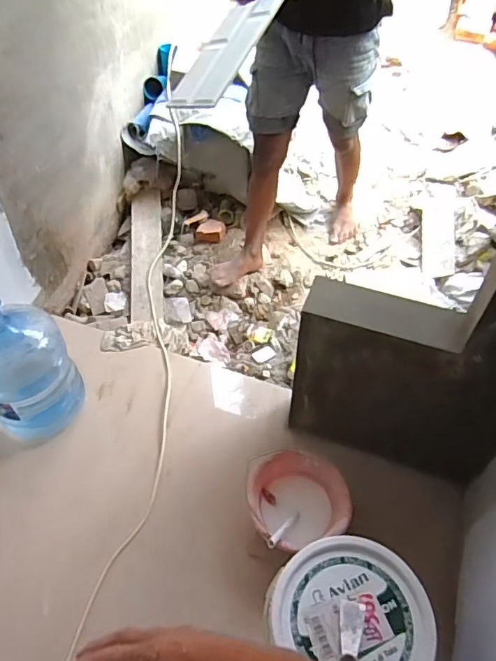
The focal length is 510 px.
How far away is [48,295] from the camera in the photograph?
6.072 feet

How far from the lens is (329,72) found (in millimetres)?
1530

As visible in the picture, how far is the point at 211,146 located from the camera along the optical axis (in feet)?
6.723

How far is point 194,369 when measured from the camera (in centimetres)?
176.2

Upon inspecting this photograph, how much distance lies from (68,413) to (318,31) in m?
1.327

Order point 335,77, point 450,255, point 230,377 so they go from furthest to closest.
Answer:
point 450,255
point 230,377
point 335,77

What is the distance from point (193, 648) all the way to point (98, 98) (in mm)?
1871

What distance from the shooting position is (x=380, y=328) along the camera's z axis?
1.156 m

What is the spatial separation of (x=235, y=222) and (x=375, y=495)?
4.075 feet

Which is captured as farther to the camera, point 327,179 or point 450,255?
point 327,179

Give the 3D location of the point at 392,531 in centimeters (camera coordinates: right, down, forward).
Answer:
(41.4, 57.6, 147.4)

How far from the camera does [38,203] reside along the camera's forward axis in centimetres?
166.8

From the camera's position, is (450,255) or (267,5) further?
(450,255)

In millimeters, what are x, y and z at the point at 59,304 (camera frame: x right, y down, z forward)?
(-710, -96, 1938)

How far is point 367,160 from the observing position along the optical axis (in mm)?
2557

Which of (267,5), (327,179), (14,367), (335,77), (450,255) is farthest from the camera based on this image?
(327,179)

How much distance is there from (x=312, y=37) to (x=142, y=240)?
0.981 metres

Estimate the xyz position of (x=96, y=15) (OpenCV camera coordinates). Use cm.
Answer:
(-50.9, -105.6, 172.1)

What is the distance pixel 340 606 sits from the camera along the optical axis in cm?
100.0

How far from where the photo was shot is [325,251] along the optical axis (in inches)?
84.19

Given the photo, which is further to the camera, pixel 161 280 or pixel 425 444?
pixel 161 280

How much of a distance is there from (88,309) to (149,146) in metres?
0.674

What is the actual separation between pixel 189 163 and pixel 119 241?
1.443ft
